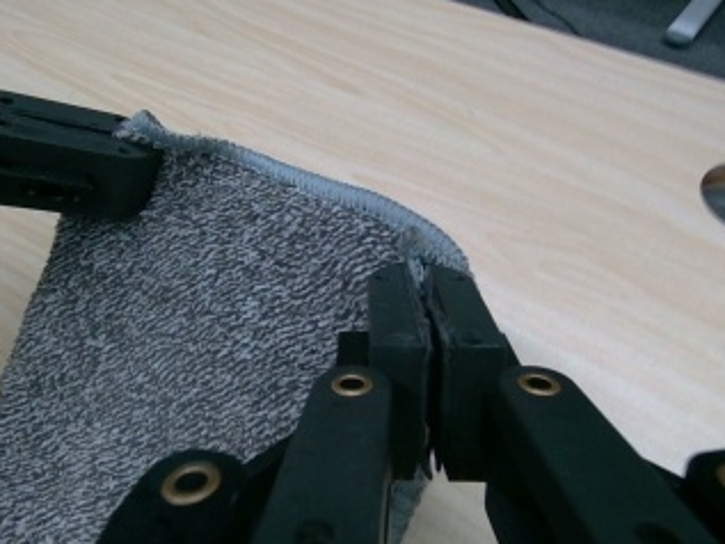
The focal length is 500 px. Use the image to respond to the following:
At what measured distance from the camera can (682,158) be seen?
24.5 cm

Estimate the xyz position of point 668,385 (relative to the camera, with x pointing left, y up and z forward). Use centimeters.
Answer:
(-11.5, -4.2, 18.3)

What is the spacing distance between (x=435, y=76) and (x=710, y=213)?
0.528ft

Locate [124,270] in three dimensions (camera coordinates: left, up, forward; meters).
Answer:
(0.071, 0.000, 0.149)

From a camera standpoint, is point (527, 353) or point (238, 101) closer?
point (527, 353)

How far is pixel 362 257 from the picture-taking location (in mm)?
111

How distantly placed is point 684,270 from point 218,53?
288 millimetres

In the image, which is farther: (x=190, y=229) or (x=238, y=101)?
(x=238, y=101)

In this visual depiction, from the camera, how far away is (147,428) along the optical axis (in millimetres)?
139

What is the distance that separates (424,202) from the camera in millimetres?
238

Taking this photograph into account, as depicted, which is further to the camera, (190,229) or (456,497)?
(456,497)

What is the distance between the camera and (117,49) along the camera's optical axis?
12.77 inches

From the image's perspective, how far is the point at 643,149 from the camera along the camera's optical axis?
0.818 feet

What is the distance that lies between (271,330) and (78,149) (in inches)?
2.72

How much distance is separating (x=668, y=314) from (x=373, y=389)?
17.8cm

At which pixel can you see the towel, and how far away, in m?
(197, 339), 0.139 m

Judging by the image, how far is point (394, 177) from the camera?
249 millimetres

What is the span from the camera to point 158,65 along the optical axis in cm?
31.3
